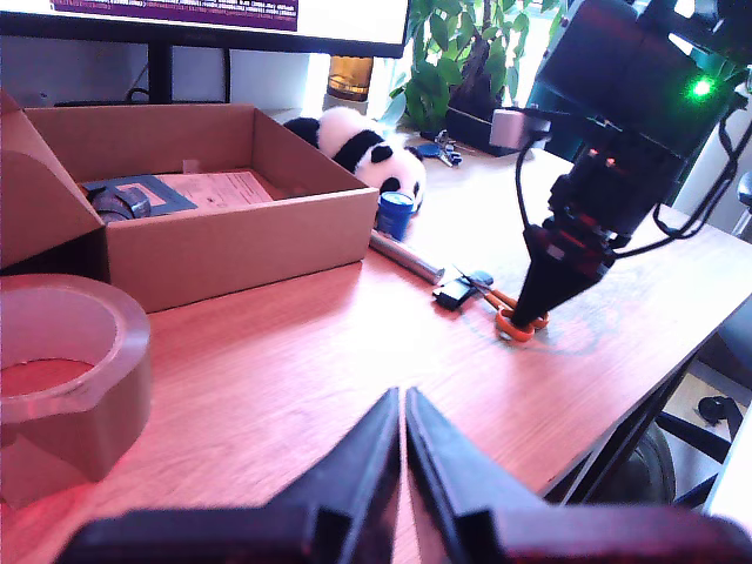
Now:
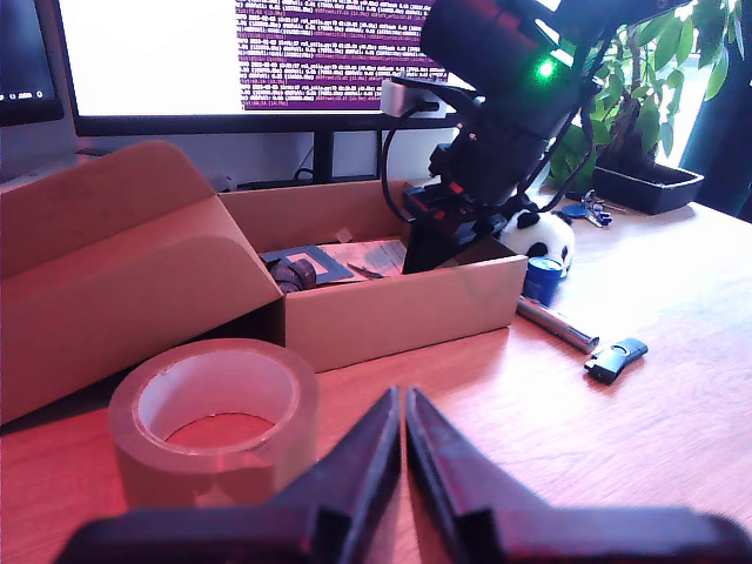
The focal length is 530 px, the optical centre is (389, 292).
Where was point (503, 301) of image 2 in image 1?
[356, 234]
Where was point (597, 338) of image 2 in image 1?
[442, 270]
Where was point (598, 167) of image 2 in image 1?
[451, 108]
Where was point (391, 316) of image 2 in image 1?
[237, 249]
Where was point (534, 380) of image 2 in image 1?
[384, 310]
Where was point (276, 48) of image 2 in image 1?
out of view
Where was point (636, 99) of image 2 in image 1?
[486, 40]
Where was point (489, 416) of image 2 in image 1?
[339, 347]
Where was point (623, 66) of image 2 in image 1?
[475, 6]
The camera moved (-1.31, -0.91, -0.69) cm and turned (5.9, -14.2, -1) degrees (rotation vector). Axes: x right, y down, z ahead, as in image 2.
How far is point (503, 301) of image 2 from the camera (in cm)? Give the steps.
In image 1: (356, 234)
Lens distortion: small
With the camera's turn undone = (356, 234) rotated by (-5.9, 14.2, 1) degrees = (489, 289)
Disparity in x = 489 - 503 = -14 px
Pixels from centre = 489 - 389 = 100 px
Depth = (focal length × move right - pixels from centre × move ahead) / disparity = (530 × (-1.31) - 100 × (-0.69)) / (-14) = (-694.3 - (-69)) / (-14) = -625.3 / (-14) = 44.7 cm
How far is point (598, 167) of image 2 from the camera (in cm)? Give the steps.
In image 1: (451, 108)
Lens distortion: small
With the camera's turn undone = (451, 108) rotated by (-5.9, 14.2, 1) degrees = (590, 160)
Disparity in x = 590 - 598 = -8 px, too small to triangulate
Depth ≈ 79.6 cm
